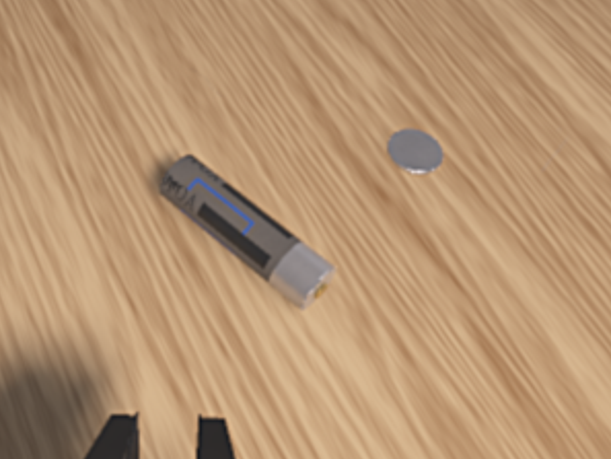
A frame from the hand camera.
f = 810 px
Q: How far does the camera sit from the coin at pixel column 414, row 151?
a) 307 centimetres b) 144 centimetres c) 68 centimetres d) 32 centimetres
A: d
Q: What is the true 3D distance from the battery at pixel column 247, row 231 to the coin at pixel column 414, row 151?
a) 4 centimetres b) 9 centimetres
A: b
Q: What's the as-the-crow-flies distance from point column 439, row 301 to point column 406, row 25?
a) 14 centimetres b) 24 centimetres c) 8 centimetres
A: a
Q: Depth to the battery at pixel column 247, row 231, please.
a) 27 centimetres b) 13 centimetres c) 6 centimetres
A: a
